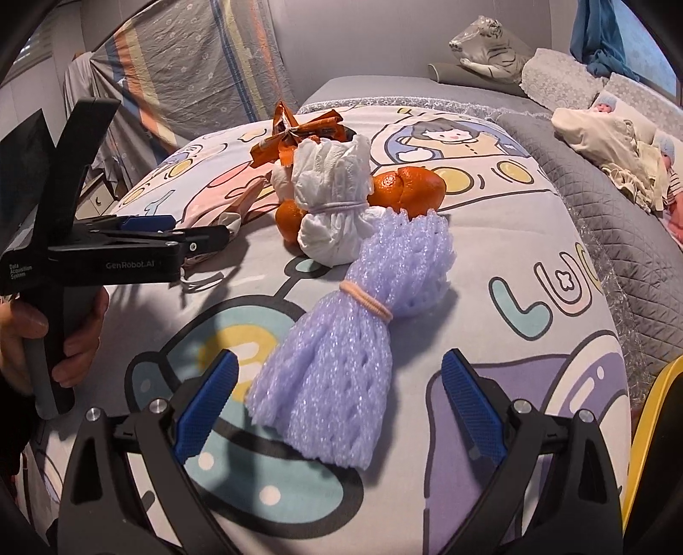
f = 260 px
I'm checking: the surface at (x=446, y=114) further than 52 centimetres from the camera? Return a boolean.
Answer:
false
